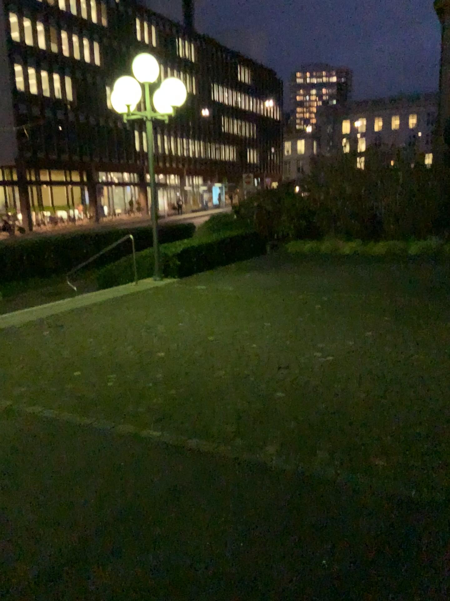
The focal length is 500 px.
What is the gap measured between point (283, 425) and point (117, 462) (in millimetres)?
1125

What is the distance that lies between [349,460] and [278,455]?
412mm

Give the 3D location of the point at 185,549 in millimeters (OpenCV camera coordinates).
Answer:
(-176, 1155, 2264)

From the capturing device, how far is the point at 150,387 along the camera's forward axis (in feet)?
13.6

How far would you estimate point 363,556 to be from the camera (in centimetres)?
216

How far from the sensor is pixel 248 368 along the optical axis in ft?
14.7

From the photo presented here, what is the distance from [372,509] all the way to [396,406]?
1247 millimetres

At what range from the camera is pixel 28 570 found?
7.12 ft

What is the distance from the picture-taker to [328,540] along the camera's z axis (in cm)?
227

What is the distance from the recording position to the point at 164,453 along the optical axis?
3096mm

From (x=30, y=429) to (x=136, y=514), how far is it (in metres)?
1.33

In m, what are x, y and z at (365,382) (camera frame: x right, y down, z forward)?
(1.14, 0.71, 4.03)

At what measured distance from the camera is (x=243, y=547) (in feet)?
7.41

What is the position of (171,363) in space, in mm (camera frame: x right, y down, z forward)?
(-495, 653, 4672)

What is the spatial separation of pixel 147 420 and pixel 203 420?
1.33 feet

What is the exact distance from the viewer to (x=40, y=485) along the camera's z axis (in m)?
2.80

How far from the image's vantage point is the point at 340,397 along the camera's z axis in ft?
12.5
